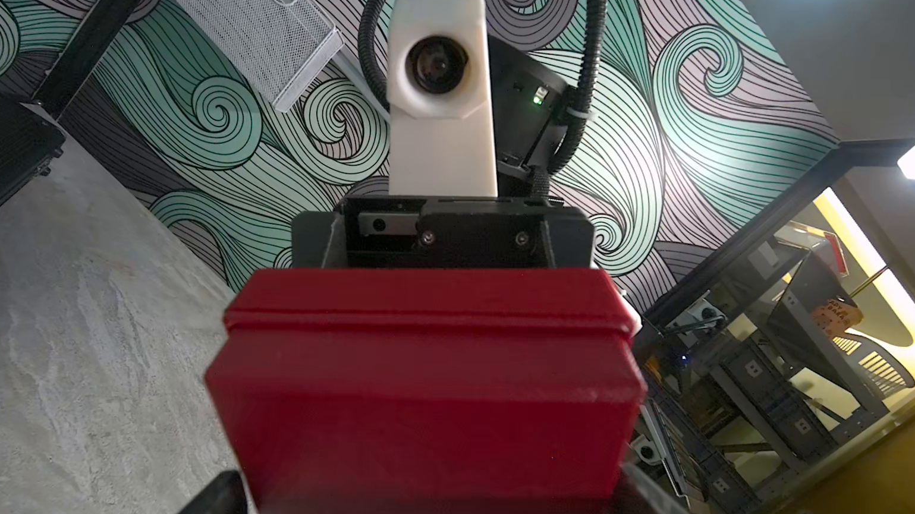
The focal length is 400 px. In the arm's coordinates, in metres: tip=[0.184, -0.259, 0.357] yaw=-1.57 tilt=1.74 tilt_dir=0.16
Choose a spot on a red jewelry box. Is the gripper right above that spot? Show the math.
Red jewelry box: at (423, 415)
Going straight down, the gripper lands at: (425, 480)
Error right in the picture: about -0.016 m
Error up in the picture: about -0.007 m, ignoring height (the point only appears above the landing spot because of the viewpoint)
Picture right, in the arm's axes = (cos(yaw), sin(yaw)) = (cos(-1.57), sin(-1.57)) = (0.001, -1.000)
Picture up, in the arm's axes = (-sin(yaw), cos(yaw)) = (1.000, 0.001)
Move = error right * picture right + error up * picture up = -0.016 * (0.001, -1.000) + (-0.007) * (1.000, 0.001) = (-0.007, 0.016) m
New position = tip + move = (0.184, -0.259) + (-0.007, 0.016) = (0.177, -0.243) m
Distance to move = sqrt((-0.007)^2 + 0.016^2) = 0.017 m
Lined up (within 0.02 m)? 0.017 < 0.02, so yes
